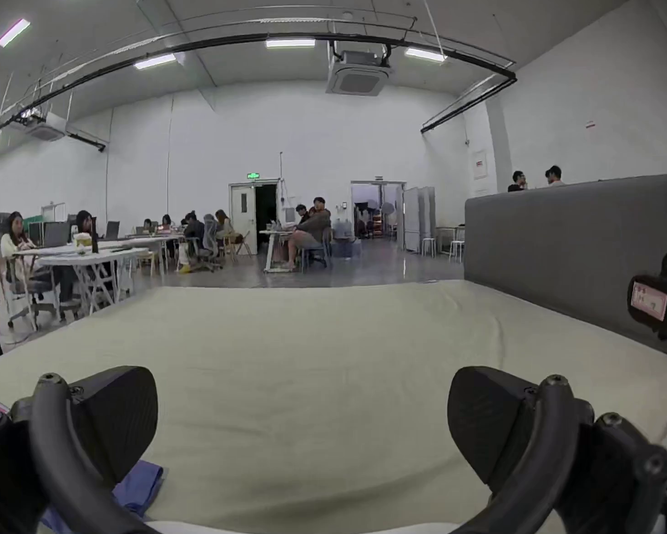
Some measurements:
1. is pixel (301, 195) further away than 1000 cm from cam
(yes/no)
No.
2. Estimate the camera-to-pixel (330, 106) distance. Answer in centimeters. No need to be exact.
Approx. 675 cm.
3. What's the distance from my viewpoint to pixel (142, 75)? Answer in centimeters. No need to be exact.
Approx. 434 cm.
